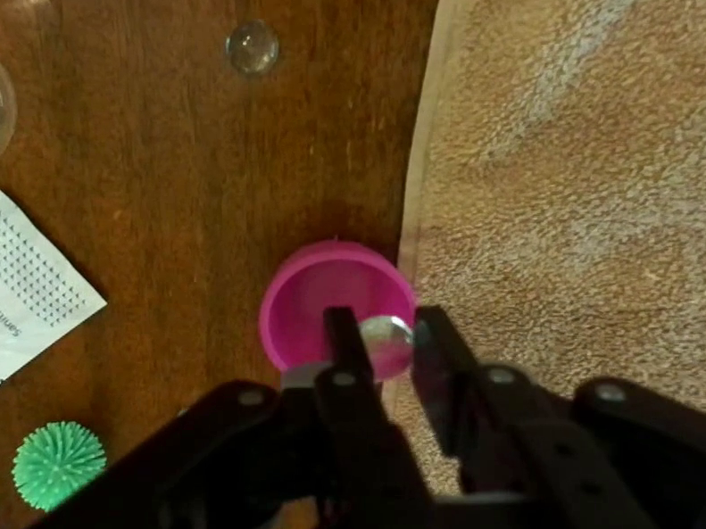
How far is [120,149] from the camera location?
9.69 inches

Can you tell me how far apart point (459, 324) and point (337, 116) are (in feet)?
0.335

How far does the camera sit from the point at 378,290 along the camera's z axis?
258 mm

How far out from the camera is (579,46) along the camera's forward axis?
243 mm

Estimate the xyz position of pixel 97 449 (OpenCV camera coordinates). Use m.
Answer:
(-0.114, 0.083, 0.282)

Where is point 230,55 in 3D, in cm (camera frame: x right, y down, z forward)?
(-4.5, -7.7, 23.7)

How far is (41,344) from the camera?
10.71 inches

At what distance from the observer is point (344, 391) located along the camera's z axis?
0.406 feet

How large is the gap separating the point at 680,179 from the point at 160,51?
0.660 ft

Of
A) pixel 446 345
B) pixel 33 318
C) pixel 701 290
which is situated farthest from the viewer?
pixel 701 290

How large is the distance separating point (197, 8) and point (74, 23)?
0.046m

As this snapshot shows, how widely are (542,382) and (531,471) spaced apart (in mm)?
210

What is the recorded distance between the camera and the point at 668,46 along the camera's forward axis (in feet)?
0.810

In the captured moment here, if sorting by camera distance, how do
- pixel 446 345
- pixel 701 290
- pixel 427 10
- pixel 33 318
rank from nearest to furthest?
pixel 446 345 < pixel 427 10 < pixel 33 318 < pixel 701 290

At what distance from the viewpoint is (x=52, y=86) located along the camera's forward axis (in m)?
0.236

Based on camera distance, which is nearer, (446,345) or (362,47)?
(446,345)

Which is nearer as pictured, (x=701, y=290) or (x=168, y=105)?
(x=168, y=105)

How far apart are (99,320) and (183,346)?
0.038m

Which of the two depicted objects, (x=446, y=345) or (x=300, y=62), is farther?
(x=300, y=62)

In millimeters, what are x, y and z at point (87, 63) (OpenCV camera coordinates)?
(-99, -75, 234)

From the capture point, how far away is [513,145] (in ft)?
0.842

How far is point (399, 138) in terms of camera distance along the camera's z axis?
0.256 metres

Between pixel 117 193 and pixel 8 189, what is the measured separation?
0.044 metres
